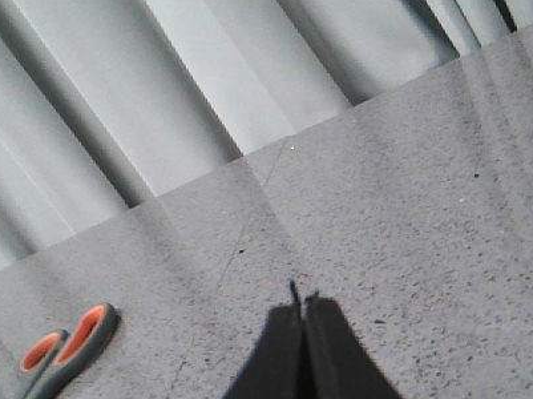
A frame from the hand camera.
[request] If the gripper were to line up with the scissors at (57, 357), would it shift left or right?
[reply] left
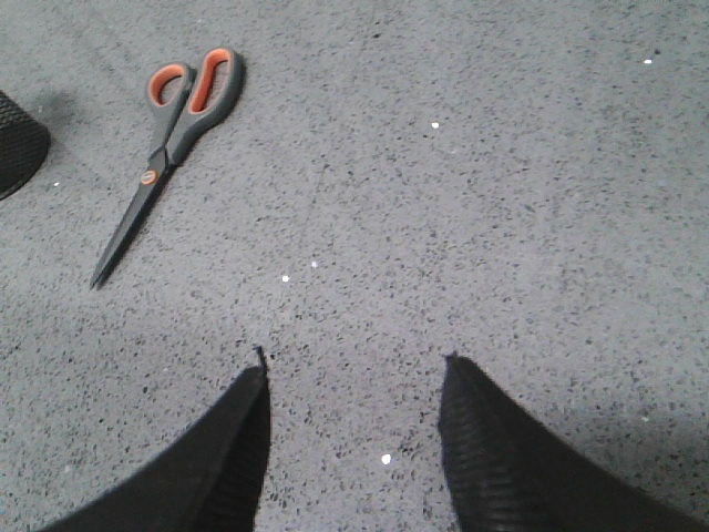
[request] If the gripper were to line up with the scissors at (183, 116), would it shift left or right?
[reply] left
